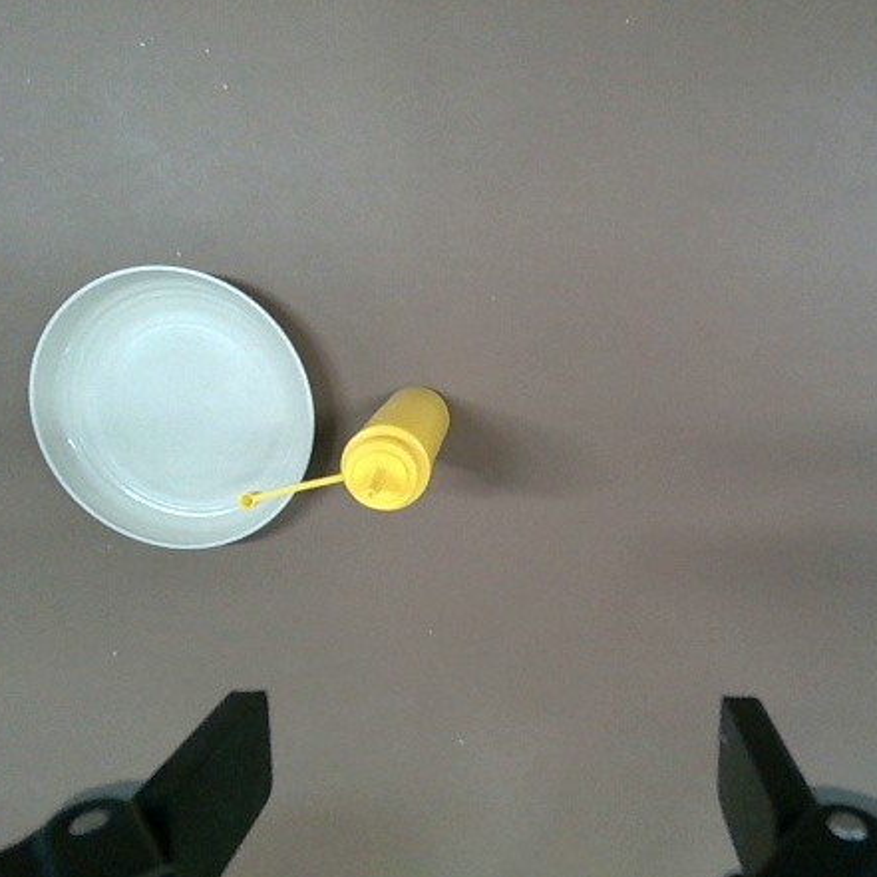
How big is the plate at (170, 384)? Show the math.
Physical span ≈ 19.6 cm
Edges: (30, 407), (313, 407)
Span in pixels = 313 − 30 = 283 px
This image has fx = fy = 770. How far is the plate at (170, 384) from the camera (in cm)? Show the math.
Distance = focal length × physical span / span in pixels = 770 × 19.6 / 283 = 53.3 cm
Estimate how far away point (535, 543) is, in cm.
56.6
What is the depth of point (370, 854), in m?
0.629
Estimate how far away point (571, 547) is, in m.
0.566
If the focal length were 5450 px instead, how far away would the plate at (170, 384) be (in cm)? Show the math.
Distance = focal length × physical span / span in pixels = 5450 × 19.6 / 283 = 377.5 cm
